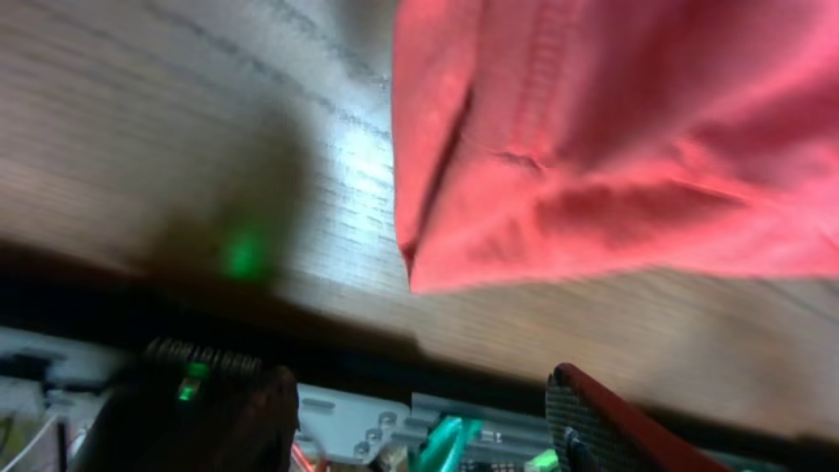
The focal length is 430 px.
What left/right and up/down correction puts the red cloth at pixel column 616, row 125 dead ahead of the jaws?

Right 0.063 meters, up 0.044 meters.

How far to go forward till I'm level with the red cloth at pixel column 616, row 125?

Around 0.068 meters.

